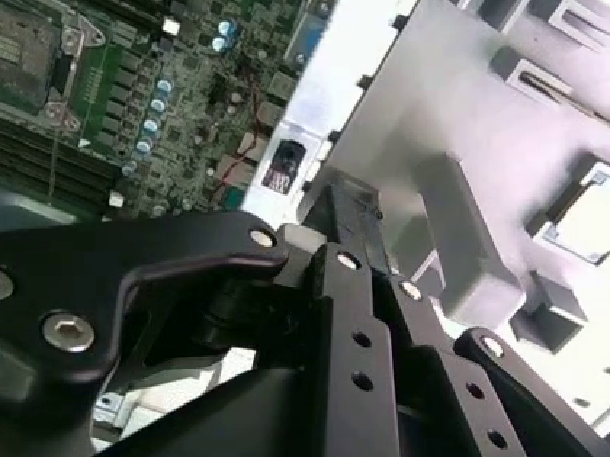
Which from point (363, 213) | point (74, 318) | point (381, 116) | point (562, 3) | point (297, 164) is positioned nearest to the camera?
point (74, 318)

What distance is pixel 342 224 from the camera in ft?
0.482

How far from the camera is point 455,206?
1.055 feet

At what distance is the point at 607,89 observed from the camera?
34.4cm

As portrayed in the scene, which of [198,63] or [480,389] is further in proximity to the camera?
[198,63]

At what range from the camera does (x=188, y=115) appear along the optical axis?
34.9 centimetres

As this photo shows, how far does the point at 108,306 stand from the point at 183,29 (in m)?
0.272

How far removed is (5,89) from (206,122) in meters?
0.120

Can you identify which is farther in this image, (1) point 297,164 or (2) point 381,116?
(2) point 381,116

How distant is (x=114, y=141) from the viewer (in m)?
0.357

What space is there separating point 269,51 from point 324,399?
0.280 meters

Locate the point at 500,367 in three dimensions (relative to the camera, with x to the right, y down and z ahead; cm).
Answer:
(3.8, 2.7, 11.2)

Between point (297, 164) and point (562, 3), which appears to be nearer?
point (297, 164)

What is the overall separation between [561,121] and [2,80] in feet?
1.105

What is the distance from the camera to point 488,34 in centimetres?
33.2

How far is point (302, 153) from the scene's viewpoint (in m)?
0.196

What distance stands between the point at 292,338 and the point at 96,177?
11.64 inches

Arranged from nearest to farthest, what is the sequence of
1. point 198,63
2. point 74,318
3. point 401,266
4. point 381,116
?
1. point 74,318
2. point 198,63
3. point 381,116
4. point 401,266

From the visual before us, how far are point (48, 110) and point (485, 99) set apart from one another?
26.3 centimetres

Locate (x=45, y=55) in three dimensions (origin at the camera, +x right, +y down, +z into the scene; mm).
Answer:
(-148, -99, 330)

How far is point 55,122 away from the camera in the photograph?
0.350 metres

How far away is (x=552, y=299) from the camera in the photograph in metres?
0.384

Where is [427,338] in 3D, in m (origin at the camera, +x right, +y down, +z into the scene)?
(0.024, 0.022, 0.113)
